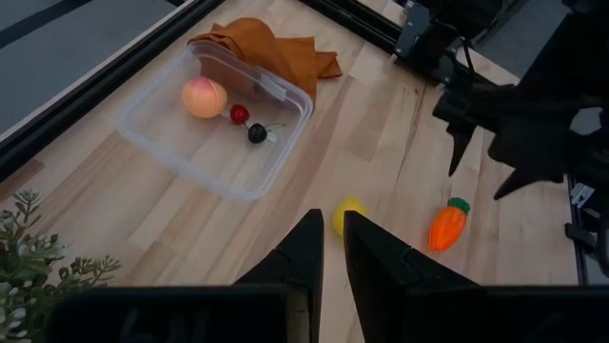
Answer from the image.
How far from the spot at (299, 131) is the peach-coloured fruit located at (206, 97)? 0.119 metres
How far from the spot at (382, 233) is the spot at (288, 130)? 0.361 metres
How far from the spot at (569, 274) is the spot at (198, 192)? 0.565 metres
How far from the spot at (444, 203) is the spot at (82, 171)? 0.473 metres
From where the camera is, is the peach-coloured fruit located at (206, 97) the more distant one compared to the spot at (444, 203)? Nope
